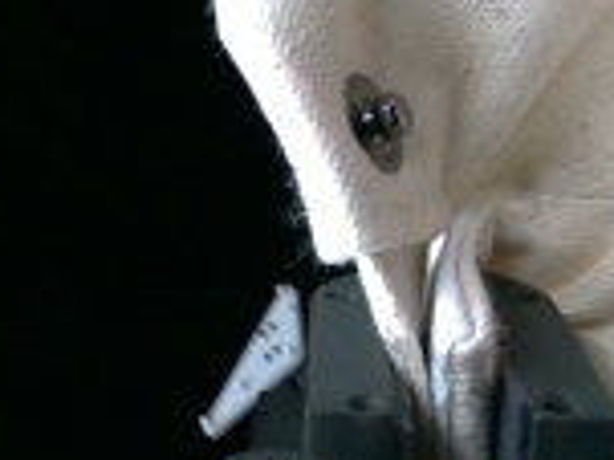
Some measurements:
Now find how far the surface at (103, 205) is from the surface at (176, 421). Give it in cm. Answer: 31.7 centimetres
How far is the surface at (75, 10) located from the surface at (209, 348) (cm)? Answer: 46.7 centimetres
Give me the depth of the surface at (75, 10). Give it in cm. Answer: 109.4 centimetres
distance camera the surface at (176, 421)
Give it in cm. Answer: 122.6 centimetres
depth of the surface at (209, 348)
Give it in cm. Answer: 122.1 centimetres
